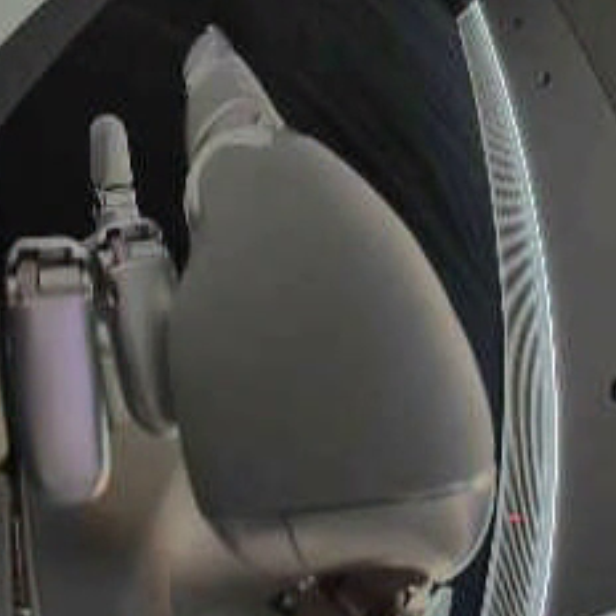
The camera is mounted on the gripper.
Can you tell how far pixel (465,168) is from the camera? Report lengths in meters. 1.53 metres
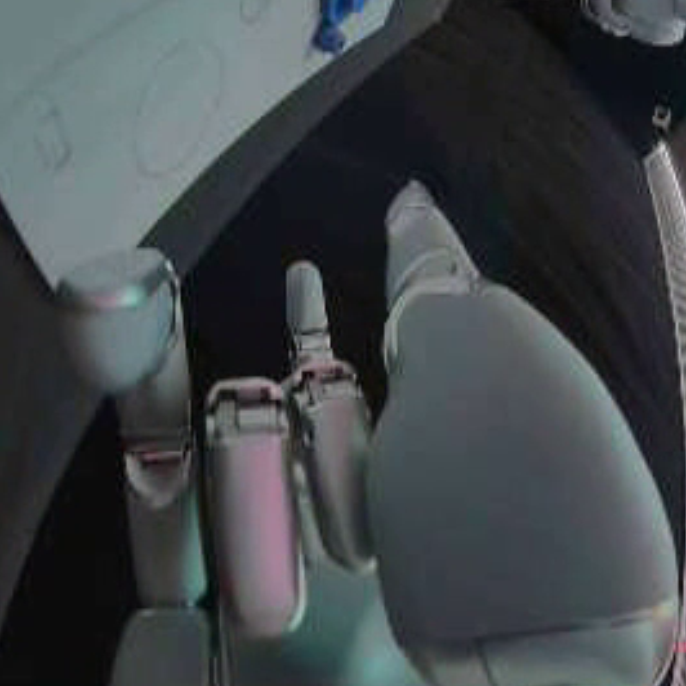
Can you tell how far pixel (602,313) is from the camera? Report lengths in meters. 0.98 metres
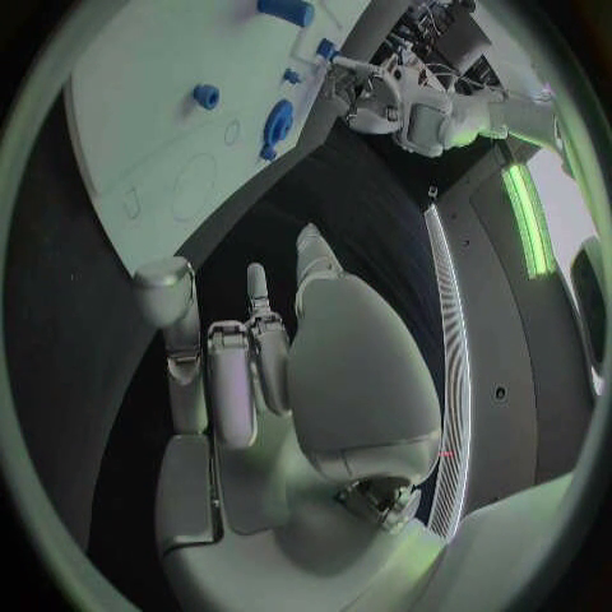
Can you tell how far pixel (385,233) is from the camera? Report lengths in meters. 1.24 metres
